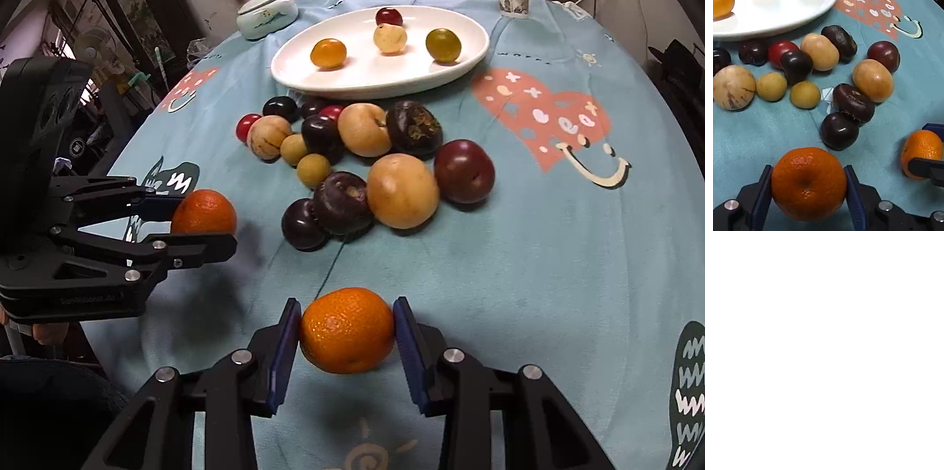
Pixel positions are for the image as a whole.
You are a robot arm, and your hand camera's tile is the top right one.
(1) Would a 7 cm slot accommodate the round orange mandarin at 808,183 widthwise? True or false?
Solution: true
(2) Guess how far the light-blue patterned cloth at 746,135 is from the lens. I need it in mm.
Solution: 162
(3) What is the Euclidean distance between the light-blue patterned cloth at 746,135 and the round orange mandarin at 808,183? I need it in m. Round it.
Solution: 0.09
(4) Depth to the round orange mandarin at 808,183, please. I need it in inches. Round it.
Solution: 4
